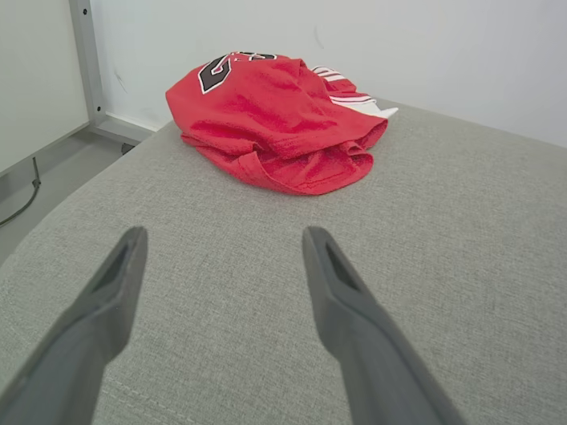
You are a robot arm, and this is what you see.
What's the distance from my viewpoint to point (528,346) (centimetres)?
26.0 centimetres
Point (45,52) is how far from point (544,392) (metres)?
0.857 metres
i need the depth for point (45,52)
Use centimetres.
68.8 centimetres
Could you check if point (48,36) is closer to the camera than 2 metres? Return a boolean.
True
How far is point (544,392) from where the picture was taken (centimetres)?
24.4 centimetres
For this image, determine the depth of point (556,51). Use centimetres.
58.8 centimetres
